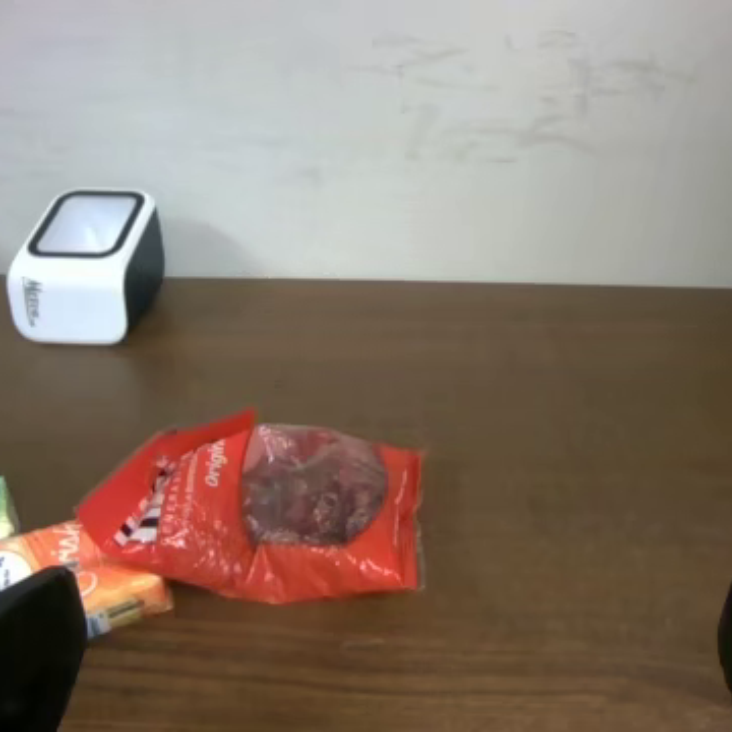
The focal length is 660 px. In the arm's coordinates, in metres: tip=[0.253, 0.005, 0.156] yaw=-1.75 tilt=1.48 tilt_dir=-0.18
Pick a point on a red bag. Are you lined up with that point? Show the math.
Red bag: at (263, 511)
Where the gripper would land if lowered straight down: below the picture
Offset right in the picture ~ -0.063 m
Offset up in the picture ~ 0.168 m
Picture right, in the arm's axes = (cos(yaw), sin(yaw)) = (cos(-1.75), sin(-1.75)) = (-0.178, -0.984)
Picture up, in the arm's axes = (-sin(yaw), cos(yaw)) = (0.984, -0.178)
Move = offset right * picture right + offset up * picture up = -0.063 * (-0.178, -0.984) + 0.168 * (0.984, -0.178) = (0.177, 0.032) m
New position = tip + move = (0.253, 0.005) + (0.177, 0.032) = (0.430, 0.037) m
Distance to move = sqrt(0.177**2 + 0.032**2) = 0.180 m
Lined up (within 0.02 m)? 0.180 >= 0.02, so no
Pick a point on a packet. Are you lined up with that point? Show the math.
Packet: at (127, 592)
Where the gripper would land if lowered straight down: below the picture
Offset right in the picture ~ -0.115 m
Offset up in the picture ~ 0.129 m
Picture right, in the arm's axes = (cos(yaw), sin(yaw)) = (cos(-1.75), sin(-1.75)) = (-0.178, -0.984)
Picture up, in the arm's axes = (-sin(yaw), cos(yaw)) = (0.984, -0.178)
Move = offset right * picture right + offset up * picture up = -0.115 * (-0.178, -0.984) + 0.129 * (0.984, -0.178) = (0.147, 0.090) m
New position = tip + move = (0.253, 0.005) + (0.147, 0.090) = (0.400, 0.095) m
Distance to move = sqrt(0.147**2 + 0.090**2) = 0.172 m
Lined up (within 0.02 m)? 0.172 >= 0.02, so no
